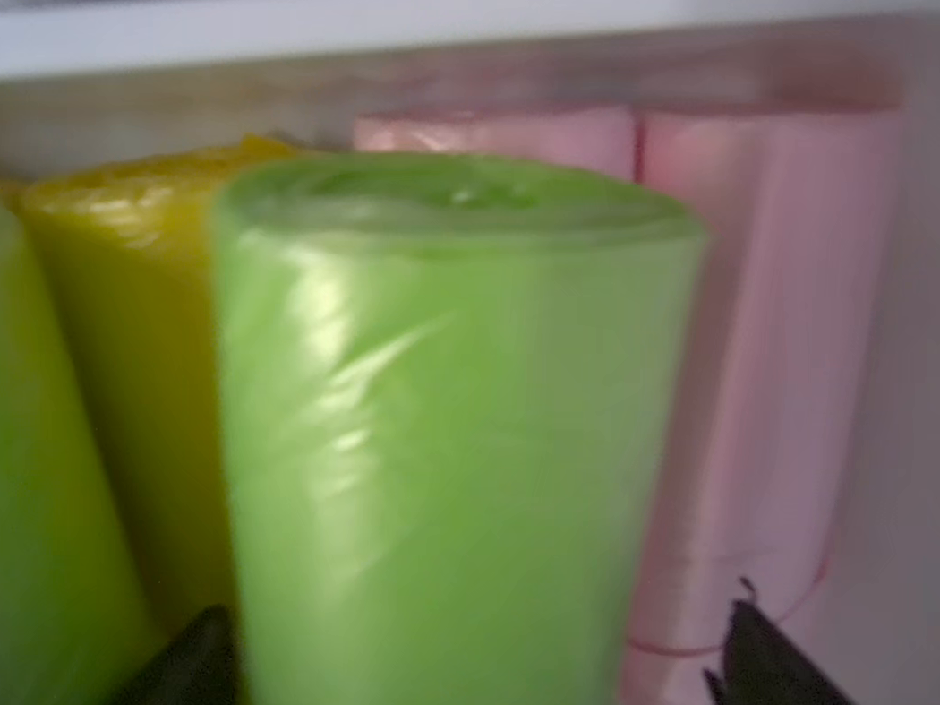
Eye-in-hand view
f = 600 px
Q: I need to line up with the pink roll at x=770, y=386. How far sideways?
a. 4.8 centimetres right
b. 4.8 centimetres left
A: a.
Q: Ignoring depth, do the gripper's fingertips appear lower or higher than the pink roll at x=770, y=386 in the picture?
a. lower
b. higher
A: a.
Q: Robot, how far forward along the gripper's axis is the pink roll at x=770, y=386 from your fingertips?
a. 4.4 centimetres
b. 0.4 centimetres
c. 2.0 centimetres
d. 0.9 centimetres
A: c.
